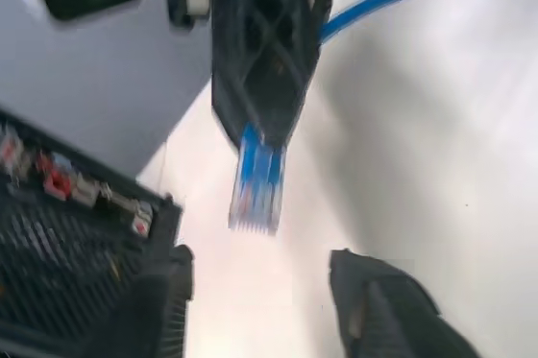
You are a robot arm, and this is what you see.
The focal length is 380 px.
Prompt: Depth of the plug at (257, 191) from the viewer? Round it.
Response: Maybe 8 cm.

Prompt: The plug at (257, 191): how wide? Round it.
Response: Just about 1 cm.

